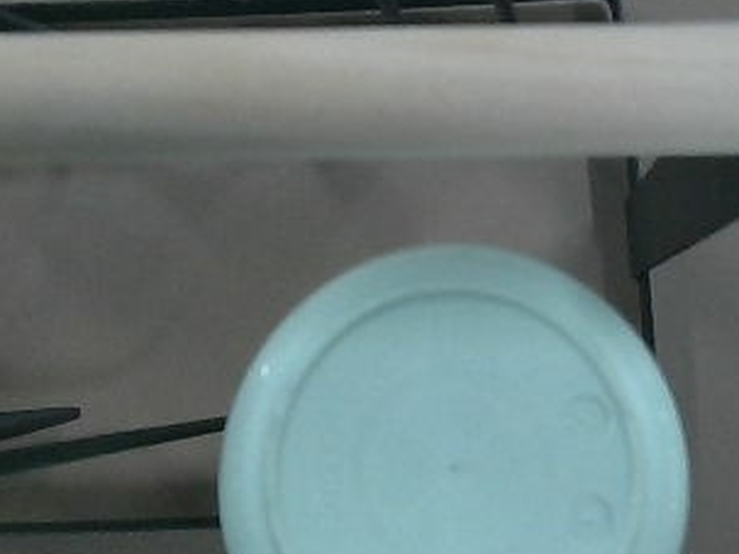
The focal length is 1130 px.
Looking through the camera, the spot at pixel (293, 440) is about 6 inches away.
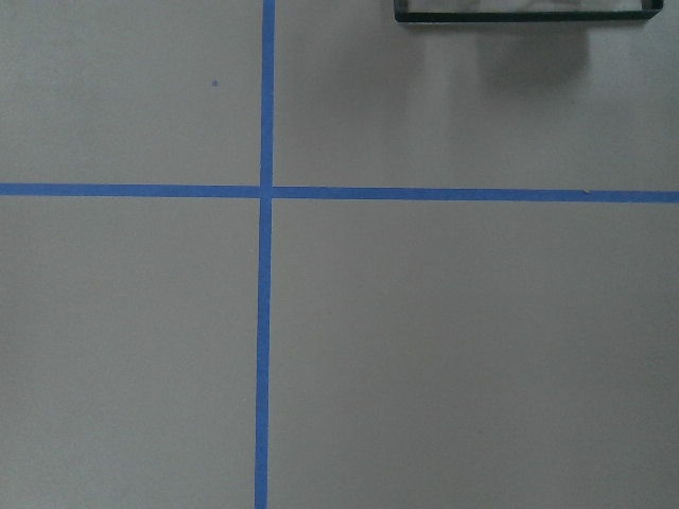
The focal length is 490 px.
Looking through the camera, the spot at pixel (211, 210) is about 16 inches away.
